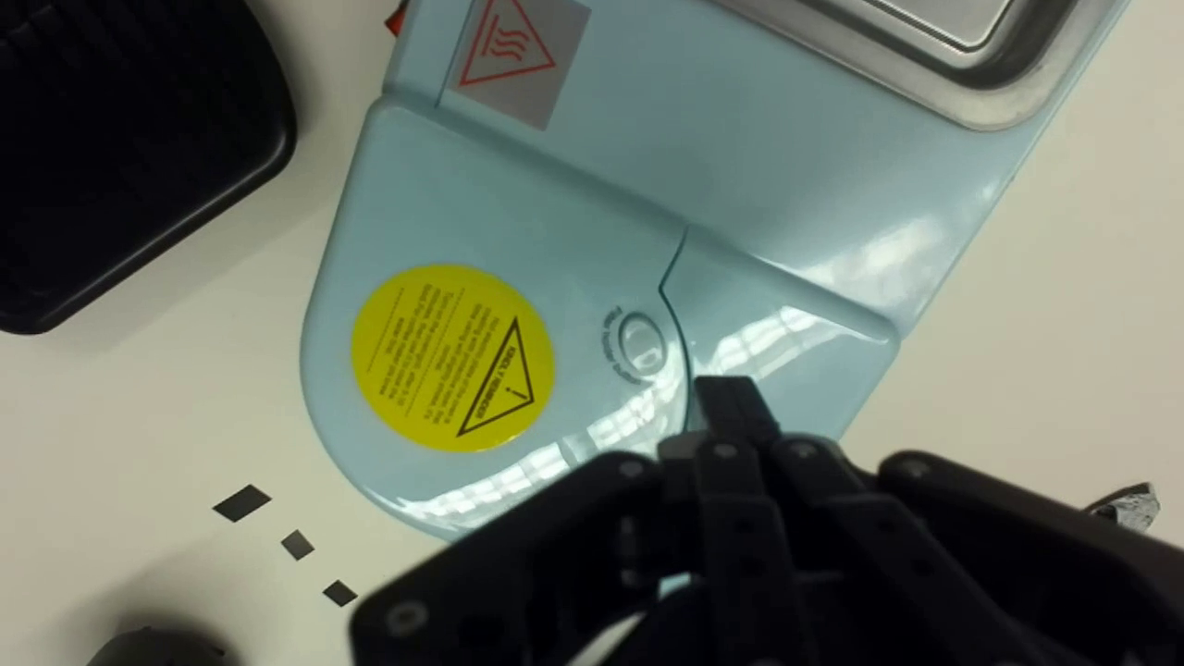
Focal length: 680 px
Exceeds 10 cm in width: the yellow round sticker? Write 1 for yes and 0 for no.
0
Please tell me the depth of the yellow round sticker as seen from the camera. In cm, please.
21.2 cm
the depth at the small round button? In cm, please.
20.7 cm
